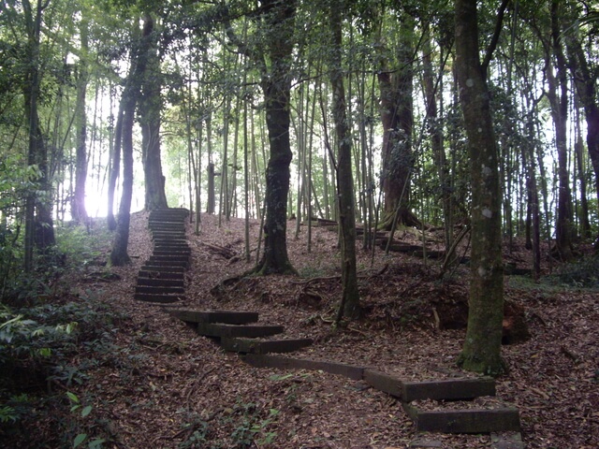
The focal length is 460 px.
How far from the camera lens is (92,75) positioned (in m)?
15.9

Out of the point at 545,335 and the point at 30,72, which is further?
the point at 30,72

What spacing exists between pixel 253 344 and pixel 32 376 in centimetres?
247

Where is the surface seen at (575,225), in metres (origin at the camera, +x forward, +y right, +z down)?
(13.77, 8.22, 0.04)

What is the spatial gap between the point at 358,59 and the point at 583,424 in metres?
5.12

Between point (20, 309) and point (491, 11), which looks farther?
point (491, 11)

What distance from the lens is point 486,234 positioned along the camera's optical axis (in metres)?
4.38

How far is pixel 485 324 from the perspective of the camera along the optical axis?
14.4 feet

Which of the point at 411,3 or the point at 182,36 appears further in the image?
the point at 182,36

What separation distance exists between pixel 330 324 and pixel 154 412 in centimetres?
277

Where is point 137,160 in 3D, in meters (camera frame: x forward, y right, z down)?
(21.25, -7.47, -2.95)

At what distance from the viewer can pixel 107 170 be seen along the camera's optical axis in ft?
64.6

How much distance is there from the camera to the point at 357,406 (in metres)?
4.23

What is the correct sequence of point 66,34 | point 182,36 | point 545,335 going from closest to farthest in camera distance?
point 545,335 < point 182,36 < point 66,34

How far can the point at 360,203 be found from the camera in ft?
47.4

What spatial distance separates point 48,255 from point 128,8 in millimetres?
5538

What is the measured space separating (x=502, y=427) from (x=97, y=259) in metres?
9.65

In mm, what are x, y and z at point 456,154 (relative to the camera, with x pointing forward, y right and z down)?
(7371, 2502, -1113)

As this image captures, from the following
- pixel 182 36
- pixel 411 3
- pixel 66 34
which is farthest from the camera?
pixel 66 34

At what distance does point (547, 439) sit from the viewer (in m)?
3.62

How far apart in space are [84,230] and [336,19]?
10468 millimetres

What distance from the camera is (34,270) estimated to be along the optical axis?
21.4ft

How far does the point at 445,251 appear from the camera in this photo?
386 inches
